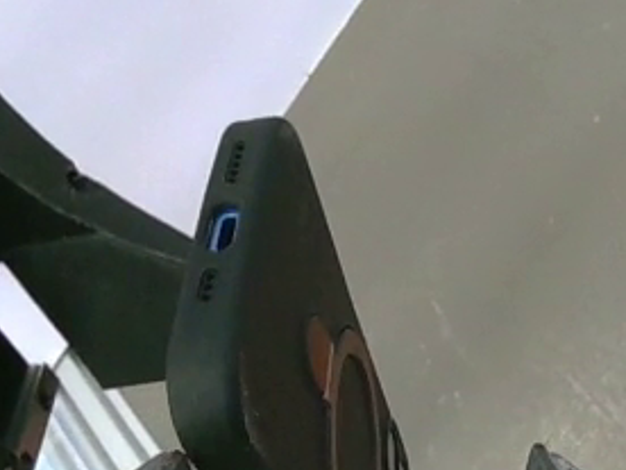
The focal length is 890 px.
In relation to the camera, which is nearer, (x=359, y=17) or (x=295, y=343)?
(x=295, y=343)

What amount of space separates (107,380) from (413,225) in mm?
381

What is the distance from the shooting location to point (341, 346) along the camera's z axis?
7.45 inches

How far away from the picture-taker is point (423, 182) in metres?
0.62

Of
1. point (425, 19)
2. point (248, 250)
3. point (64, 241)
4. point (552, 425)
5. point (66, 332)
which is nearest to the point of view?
point (248, 250)

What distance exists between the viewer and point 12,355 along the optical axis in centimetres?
23.9

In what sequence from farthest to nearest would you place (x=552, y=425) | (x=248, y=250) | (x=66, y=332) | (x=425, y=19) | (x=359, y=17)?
1. (x=359, y=17)
2. (x=425, y=19)
3. (x=552, y=425)
4. (x=66, y=332)
5. (x=248, y=250)

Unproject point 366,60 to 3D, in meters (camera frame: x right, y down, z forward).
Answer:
(0.042, -0.131, 0.695)

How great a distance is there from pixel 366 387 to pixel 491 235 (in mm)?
376

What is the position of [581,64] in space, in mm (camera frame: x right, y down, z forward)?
(172, -108, 571)

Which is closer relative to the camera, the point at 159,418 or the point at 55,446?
the point at 159,418

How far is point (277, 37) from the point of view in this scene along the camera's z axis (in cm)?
75.2

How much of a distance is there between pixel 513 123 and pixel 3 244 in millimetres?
428

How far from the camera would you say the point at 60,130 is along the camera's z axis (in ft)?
2.26

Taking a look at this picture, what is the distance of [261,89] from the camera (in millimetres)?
767

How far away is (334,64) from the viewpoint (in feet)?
2.35

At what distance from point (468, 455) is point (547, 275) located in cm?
11.8

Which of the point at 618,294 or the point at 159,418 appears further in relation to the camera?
the point at 159,418

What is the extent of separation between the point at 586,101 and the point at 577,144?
0.03 meters

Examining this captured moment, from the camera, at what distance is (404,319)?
58.4 cm

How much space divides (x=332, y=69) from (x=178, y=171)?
6.13 inches

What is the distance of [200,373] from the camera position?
0.14 meters

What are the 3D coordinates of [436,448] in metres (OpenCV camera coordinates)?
(0.076, 0.131, 0.534)
